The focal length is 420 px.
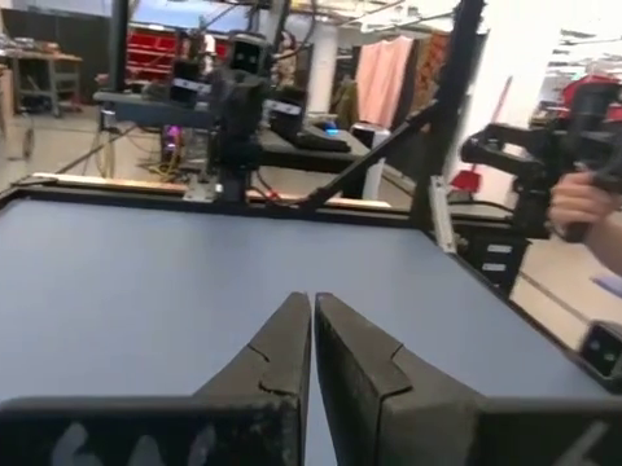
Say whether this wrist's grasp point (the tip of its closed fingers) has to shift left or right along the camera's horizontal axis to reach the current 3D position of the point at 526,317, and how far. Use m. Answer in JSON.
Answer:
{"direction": "right", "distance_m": 0.268}

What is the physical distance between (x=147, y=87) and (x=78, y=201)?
1.839 ft

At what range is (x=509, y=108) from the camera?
4125mm

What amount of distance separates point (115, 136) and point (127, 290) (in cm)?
87.8

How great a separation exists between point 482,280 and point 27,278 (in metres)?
0.608

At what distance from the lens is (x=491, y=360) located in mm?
464

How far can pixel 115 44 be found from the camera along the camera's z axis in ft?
3.618

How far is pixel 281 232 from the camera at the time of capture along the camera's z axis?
71.4 cm

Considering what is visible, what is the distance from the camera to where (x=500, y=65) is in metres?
3.976

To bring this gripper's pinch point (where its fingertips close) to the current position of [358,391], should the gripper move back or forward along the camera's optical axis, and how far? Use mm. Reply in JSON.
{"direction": "back", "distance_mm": 41}

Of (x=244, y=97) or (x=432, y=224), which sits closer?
(x=244, y=97)

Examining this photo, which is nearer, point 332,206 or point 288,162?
point 332,206

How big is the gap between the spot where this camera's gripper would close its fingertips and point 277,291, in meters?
0.418

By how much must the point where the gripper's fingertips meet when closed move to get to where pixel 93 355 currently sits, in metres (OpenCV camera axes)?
(-0.200, 0.092, 0.256)

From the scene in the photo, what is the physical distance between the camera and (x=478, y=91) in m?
4.052

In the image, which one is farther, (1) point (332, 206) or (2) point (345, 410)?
(1) point (332, 206)

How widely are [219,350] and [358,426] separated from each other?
355 millimetres

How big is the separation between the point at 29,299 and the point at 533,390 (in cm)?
52.6

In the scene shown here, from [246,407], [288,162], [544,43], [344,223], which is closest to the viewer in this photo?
[246,407]

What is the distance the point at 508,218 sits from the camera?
0.923 meters

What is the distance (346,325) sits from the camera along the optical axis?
0.085 m

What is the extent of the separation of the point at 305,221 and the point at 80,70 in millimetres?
5389

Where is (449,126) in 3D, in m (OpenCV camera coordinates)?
(0.249, -0.195, 0.789)

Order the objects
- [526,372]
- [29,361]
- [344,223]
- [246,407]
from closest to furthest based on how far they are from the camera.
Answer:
1. [246,407]
2. [29,361]
3. [526,372]
4. [344,223]

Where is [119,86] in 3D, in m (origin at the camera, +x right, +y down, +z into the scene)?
(-0.541, -0.416, 1.141)

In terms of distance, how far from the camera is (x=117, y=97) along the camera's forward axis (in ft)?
3.550

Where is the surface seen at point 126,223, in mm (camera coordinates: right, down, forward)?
(-300, -16, 657)
